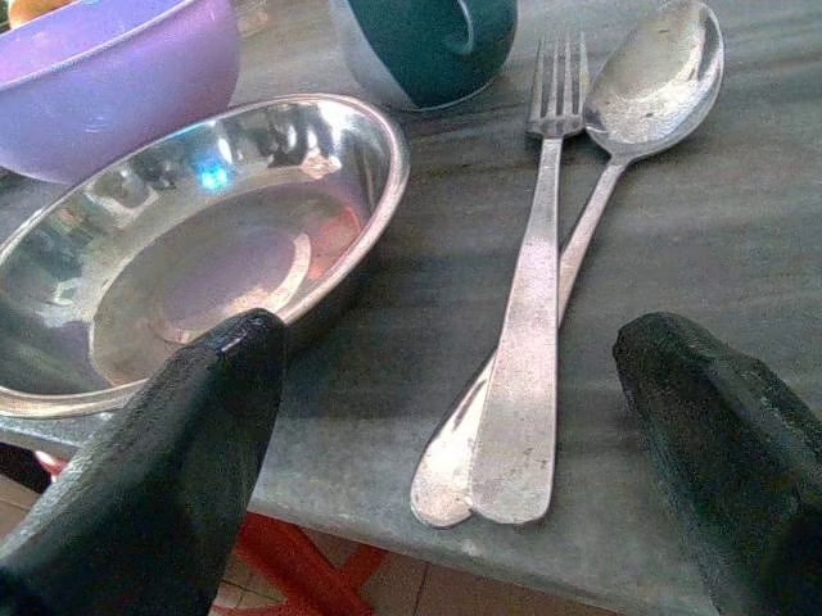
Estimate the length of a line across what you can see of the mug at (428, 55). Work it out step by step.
Physical span ~ 6.6 cm
Edges: (344, 55), (507, 55)
Apparent span = 507 - 344 = 163 px
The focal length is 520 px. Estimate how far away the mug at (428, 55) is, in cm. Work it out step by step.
Depth = focal length * physical span / apparent span = 520 * 6.6 / 163 = 21.1 cm
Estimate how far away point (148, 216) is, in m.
0.204
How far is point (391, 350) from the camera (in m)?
0.133
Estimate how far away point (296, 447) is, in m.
0.123
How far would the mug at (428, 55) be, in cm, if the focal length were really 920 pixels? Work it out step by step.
Depth = focal length * physical span / apparent span = 920 * 6.6 / 163 = 37.3 cm
